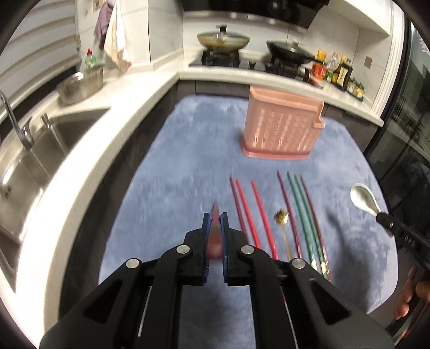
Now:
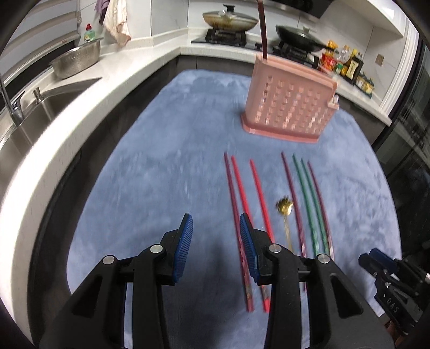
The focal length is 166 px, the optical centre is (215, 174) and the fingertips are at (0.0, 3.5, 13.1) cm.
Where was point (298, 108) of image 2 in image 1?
[289, 132]
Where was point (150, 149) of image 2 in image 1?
[167, 176]
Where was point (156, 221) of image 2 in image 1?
[180, 236]
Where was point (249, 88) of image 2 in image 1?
[246, 115]
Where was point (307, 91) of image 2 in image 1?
[294, 117]
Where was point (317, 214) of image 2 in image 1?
[310, 221]
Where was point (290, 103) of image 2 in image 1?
[281, 129]
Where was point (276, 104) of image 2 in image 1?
[269, 131]
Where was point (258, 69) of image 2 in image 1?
[252, 103]
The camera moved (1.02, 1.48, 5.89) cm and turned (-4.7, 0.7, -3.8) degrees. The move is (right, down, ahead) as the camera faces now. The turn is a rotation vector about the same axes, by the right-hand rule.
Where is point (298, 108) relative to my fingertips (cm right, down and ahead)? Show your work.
Match in image 1: (289, 132)
Lens distortion: too large to triangulate
Depth ~ 25.5 cm
Right of the camera ~ 15.0 cm
Down from the camera ~ -12.0 cm
Offset = (right, down, depth) - fingertips = (15.0, -12.0, 25.5) - (0.0, 3.5, 13.1) = (15.0, -15.5, 12.4) cm
If I closed now, would that point be between the fingertips? no
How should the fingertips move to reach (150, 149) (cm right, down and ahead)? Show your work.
Match in image 1: (167, 176)
Lens distortion: too large to triangulate
Depth ~ 27.0 cm
Right of the camera ~ -11.3 cm
Down from the camera ~ -4.3 cm
Offset = (right, down, depth) - fingertips = (-11.3, -4.3, 27.0) - (0.0, 3.5, 13.1) = (-11.3, -7.8, 13.9) cm
If I closed now, would that point be between the fingertips? no
